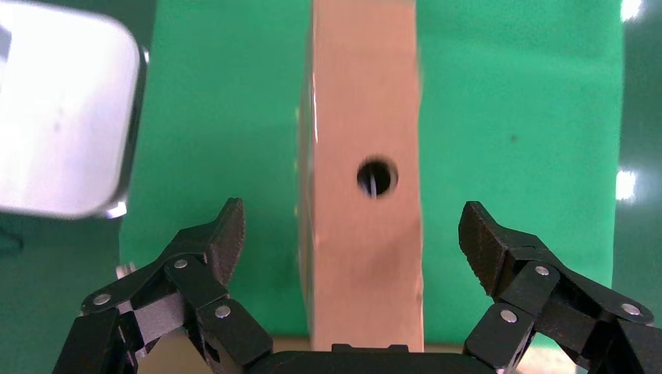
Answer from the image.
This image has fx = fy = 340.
distance camera pixel column 555, row 135
(A) 71.0 cm
(B) 15.7 cm
(C) 33.4 cm
(D) 7.4 cm
C

Pixel column 3, row 164 is how far from the camera?
(A) 29.6 cm
(B) 14.9 cm
A

From pixel column 555, row 135, how far is pixel column 3, row 164?
(A) 51.1 cm
(B) 26.5 cm
(C) 13.8 cm
A

